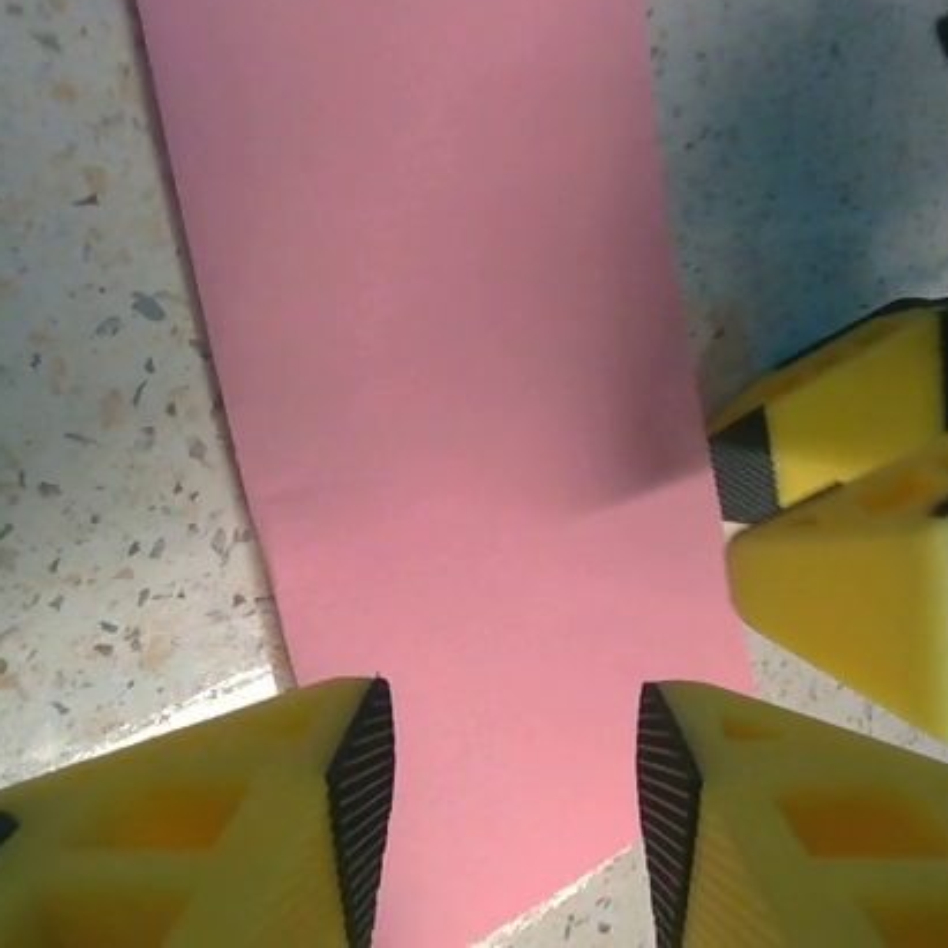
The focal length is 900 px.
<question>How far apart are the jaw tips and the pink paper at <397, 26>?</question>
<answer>Distance from the fingertips to the pink paper at <397, 26>: 11.2cm.</answer>
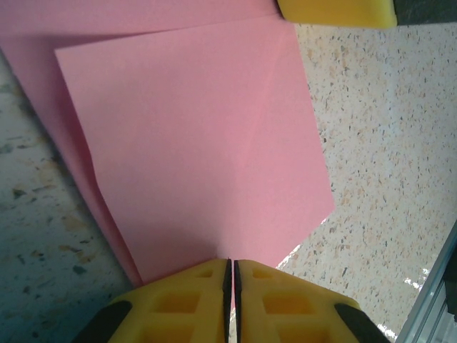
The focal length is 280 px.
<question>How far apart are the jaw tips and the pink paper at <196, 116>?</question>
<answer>Distance from the fingertips to the pink paper at <196, 116>: 5.3cm.</answer>
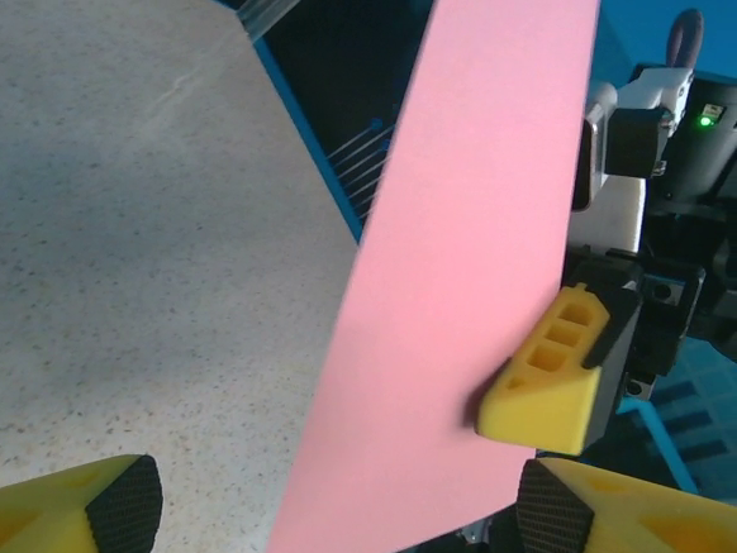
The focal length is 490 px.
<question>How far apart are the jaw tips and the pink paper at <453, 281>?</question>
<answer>Distance from the fingertips to the pink paper at <453, 281>: 6.5cm.</answer>
